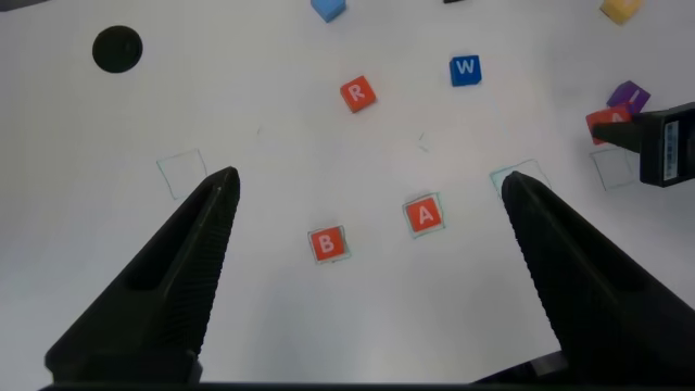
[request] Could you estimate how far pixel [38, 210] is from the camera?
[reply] 39.1 centimetres or so.
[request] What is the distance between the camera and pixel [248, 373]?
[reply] About 37.4 centimetres.
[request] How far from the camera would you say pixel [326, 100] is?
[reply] Around 40.7 centimetres.
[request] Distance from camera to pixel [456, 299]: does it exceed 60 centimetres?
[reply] no
